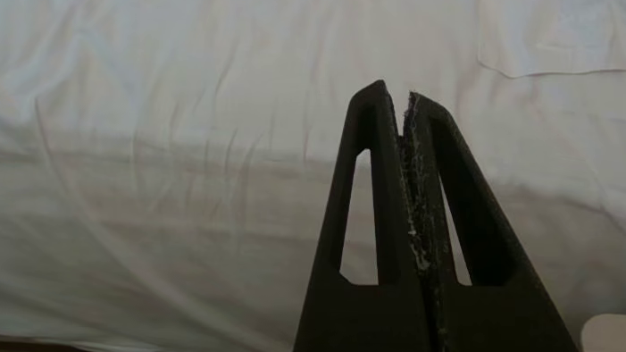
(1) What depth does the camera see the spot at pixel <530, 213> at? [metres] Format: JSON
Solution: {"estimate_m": 0.339}
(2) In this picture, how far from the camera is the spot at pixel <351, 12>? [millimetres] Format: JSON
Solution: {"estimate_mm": 401}
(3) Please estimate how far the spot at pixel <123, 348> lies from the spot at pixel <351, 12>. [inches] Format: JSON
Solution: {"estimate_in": 13.3}
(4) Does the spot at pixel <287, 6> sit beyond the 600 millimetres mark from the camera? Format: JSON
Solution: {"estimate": false}
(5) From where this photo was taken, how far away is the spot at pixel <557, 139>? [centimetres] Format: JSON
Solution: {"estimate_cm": 33.6}
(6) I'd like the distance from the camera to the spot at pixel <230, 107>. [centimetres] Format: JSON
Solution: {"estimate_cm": 36.4}
